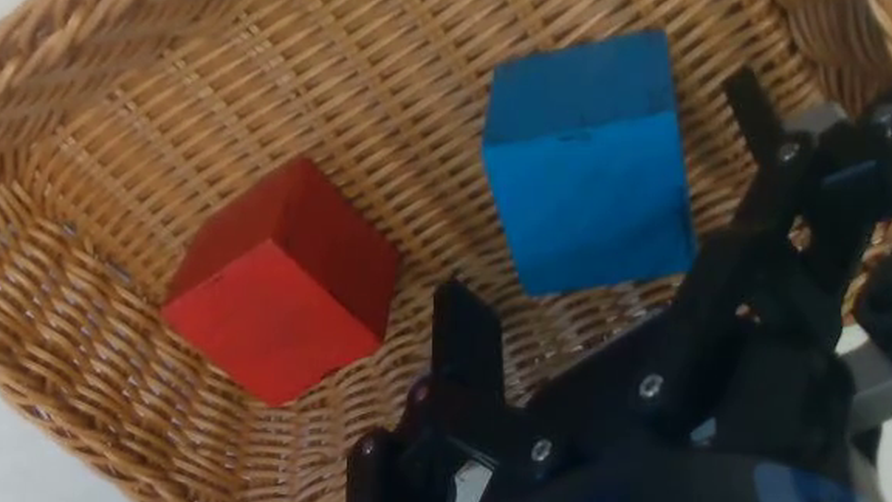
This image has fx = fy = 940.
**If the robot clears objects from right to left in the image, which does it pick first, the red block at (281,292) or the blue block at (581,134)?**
the blue block

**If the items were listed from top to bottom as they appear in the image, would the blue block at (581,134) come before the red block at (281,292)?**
yes

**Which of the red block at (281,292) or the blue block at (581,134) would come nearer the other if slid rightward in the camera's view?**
the red block

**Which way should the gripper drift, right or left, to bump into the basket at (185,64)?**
left

